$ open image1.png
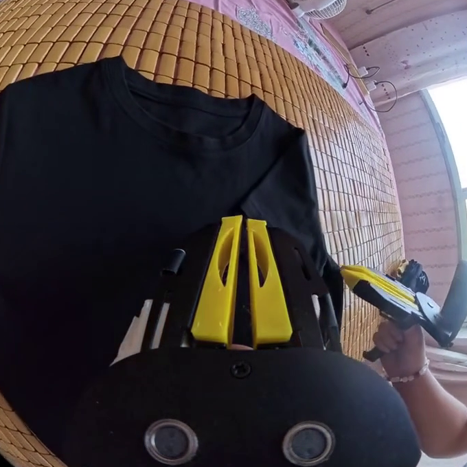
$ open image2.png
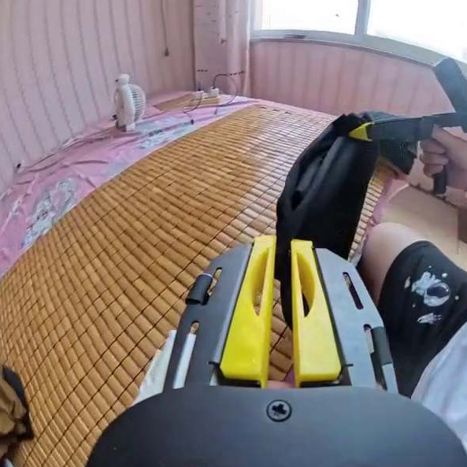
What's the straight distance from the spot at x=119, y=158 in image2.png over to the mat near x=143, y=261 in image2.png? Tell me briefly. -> Around 610 mm, point to point.
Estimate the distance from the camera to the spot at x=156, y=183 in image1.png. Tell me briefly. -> Approximately 161 mm.
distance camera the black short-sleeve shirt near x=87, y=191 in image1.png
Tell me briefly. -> 127 mm or so.
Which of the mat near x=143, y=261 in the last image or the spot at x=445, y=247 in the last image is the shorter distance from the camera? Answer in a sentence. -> The nearer one is the mat near x=143, y=261 in the last image.
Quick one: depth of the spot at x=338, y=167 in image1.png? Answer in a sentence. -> It's about 358 mm away.
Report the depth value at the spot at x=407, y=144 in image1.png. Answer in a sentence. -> It's roughly 915 mm from the lens.
